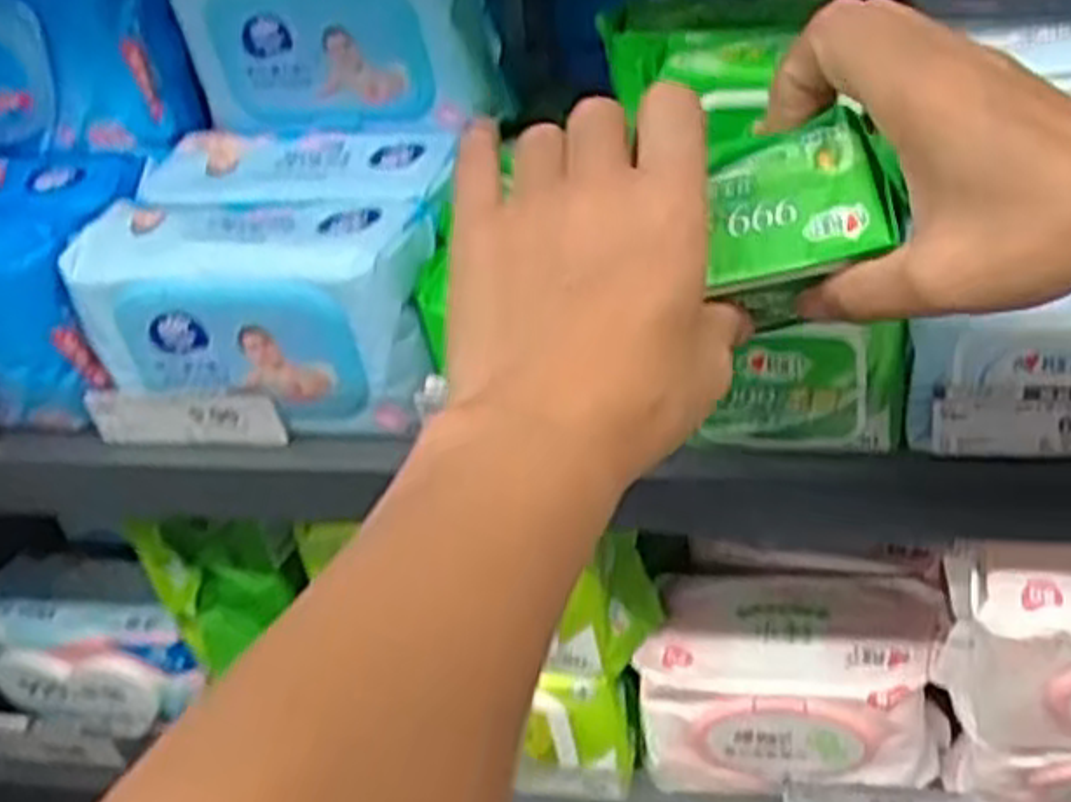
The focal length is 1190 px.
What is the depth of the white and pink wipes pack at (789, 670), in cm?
71.5
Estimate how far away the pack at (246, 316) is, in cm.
59.0
